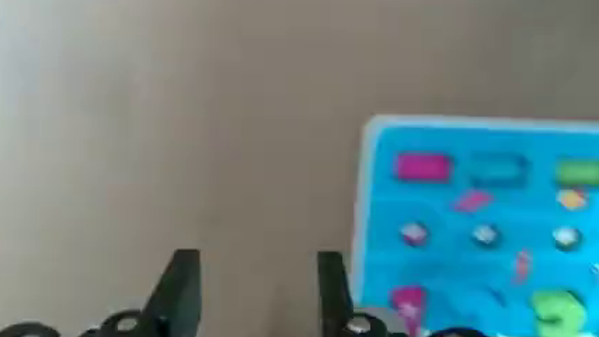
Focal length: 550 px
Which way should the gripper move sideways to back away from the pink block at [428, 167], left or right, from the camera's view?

Left

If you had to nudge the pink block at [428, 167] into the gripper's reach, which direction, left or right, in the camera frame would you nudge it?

Left

